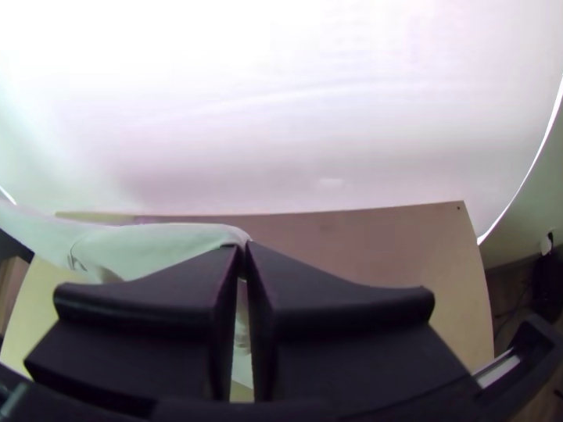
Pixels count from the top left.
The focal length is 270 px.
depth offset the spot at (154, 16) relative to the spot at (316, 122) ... -14.8 cm.
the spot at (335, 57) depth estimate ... 31.8 cm.
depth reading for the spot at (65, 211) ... 69.8 cm.
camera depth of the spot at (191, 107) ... 39.0 cm.
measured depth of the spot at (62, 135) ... 43.2 cm.
